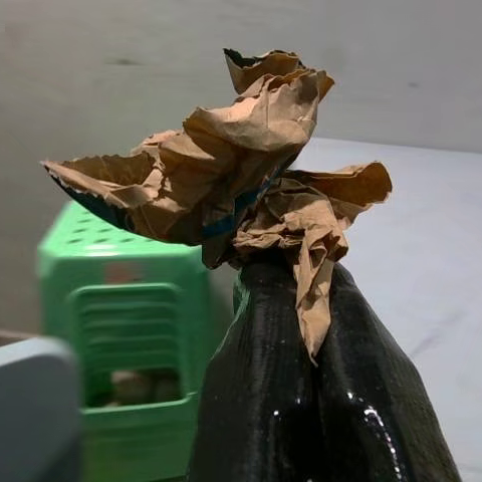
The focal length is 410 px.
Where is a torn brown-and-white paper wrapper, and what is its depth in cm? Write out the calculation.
Location: (212, 185)
Opposite edges: (188, 244), (305, 66)
Size in the image = √((305 − 188)² + (244 − 66)²) = 213 px
Actual size ≈ 5.3 cm
Depth = focal length × actual size / size in the image = 410 × 5.3 / 213 = 10.2 cm
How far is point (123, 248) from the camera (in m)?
0.631
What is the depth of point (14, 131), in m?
0.875
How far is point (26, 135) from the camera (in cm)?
87.8
